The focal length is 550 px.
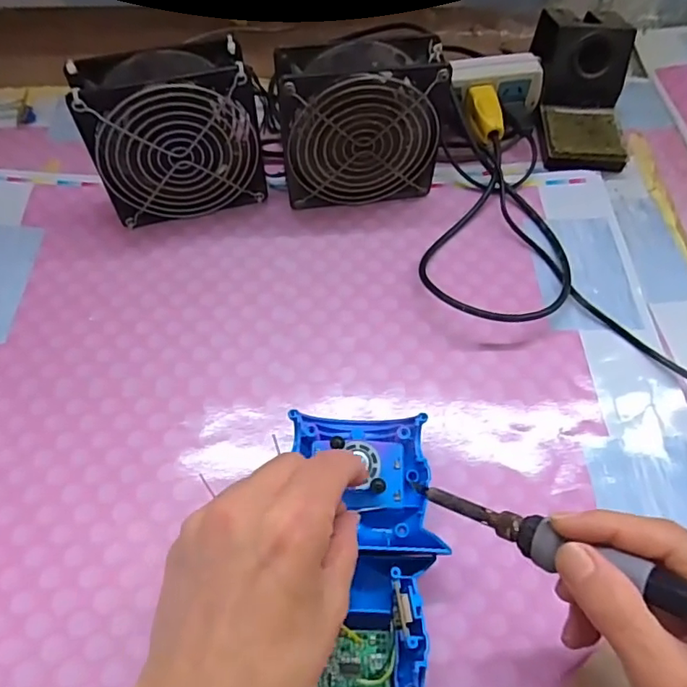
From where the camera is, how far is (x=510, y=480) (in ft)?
1.124

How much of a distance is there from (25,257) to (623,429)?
453 millimetres

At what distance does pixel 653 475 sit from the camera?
34.6 cm

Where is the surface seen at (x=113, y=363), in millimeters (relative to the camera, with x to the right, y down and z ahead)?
(-159, 14, 383)

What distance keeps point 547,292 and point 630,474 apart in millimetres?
143

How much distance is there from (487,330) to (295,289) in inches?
5.74

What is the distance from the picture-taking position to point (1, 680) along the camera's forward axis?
0.917 feet

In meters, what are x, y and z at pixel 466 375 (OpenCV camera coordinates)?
(0.085, 0.022, 0.382)

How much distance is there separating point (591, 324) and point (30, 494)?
39.1cm

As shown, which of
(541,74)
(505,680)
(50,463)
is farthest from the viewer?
(541,74)

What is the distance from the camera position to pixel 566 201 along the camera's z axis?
1.528ft

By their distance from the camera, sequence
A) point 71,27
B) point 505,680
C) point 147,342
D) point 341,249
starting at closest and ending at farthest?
point 505,680, point 147,342, point 341,249, point 71,27

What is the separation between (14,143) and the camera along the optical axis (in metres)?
0.503

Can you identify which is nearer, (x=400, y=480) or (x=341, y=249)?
(x=400, y=480)

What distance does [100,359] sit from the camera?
1.259 feet

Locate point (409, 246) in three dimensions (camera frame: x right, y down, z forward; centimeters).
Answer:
(5.3, -7.7, 44.1)

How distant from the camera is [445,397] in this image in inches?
14.67

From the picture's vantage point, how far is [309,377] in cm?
38.0

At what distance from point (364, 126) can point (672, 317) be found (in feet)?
0.875

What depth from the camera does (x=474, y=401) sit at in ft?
1.220

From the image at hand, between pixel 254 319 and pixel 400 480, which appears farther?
pixel 254 319

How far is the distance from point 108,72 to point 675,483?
45.6 cm

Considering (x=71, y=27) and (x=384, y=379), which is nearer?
(x=384, y=379)
